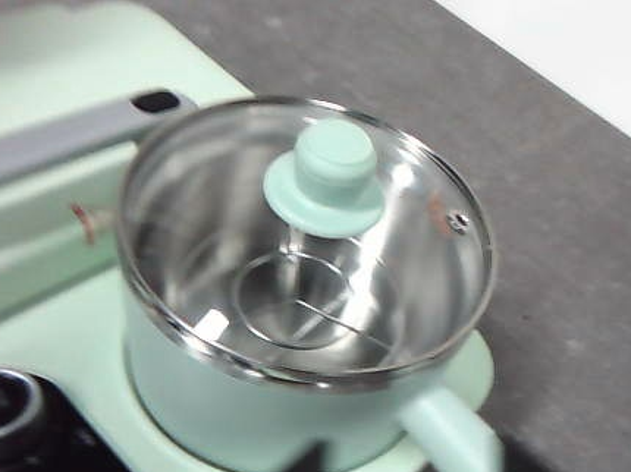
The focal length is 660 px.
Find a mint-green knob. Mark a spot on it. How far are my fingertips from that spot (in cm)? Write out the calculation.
Where the fingertips would meet: pixel (416, 459), depth ≈ 12.3 cm
Mint-green knob: pixel (322, 189), depth ≈ 24.7 cm
Ahead = object depth - fingertip depth = 24.7 - 12.3 = 12.4 cm
Right of the fingertips ≈ -3.4 cm
Down from the fingertips ≈ -7.1 cm
Distance = √(ahead² + right² + down²) = √(12.4² + (-3.4)² + (-7.1)²) = 14.7 cm
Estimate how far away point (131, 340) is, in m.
0.28
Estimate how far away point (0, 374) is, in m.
0.27
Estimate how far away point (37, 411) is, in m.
0.27
